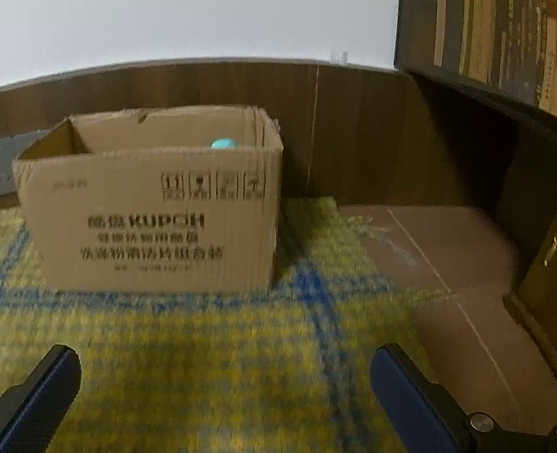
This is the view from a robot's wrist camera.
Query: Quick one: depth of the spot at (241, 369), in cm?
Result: 26.7 cm.
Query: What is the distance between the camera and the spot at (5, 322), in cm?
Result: Maybe 26.4 cm.
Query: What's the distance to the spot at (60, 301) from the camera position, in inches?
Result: Looks like 11.9 in.
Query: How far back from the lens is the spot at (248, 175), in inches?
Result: Estimated at 10.7 in.
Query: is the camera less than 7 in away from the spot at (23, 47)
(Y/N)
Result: N
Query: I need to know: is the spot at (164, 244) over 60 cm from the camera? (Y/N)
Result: N
